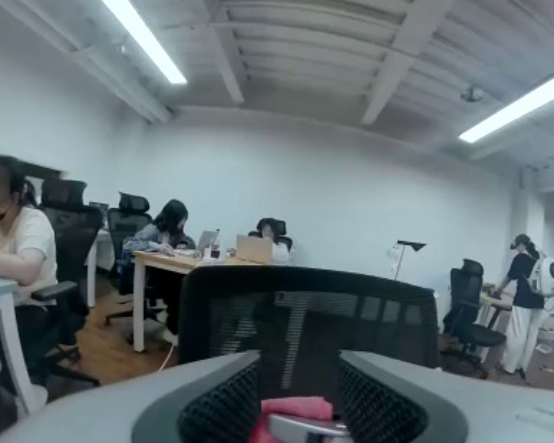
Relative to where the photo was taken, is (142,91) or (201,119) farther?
(201,119)

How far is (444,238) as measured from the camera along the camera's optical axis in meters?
2.426

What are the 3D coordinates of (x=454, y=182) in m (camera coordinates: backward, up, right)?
(-2.444, 0.613, 2.429)

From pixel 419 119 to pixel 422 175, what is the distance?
77.7 centimetres

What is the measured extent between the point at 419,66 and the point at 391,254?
6.298ft

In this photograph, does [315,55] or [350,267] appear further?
[350,267]

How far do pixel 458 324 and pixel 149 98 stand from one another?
4.313 meters

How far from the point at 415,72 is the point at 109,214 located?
10.182 ft

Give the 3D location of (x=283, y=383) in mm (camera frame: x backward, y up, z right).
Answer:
(-266, -239, 5)

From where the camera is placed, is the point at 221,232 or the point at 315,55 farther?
the point at 221,232

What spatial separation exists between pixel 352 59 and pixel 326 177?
1354 mm

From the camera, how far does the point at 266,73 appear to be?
97.95 inches

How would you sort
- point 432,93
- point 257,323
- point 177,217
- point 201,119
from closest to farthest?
point 257,323
point 177,217
point 432,93
point 201,119

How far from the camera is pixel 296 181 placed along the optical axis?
2670 millimetres

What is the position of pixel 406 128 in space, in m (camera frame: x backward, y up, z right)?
(-2.490, 1.284, 1.672)

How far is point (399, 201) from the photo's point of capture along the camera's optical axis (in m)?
2.521

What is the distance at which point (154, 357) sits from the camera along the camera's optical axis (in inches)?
49.33

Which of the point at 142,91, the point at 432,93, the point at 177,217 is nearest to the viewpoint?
the point at 177,217

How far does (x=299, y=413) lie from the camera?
0.176 m

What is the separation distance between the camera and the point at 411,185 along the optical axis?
8.248ft

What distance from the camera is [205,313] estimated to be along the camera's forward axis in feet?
0.869

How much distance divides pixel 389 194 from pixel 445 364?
81.56 inches

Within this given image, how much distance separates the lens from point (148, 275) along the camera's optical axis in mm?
1419
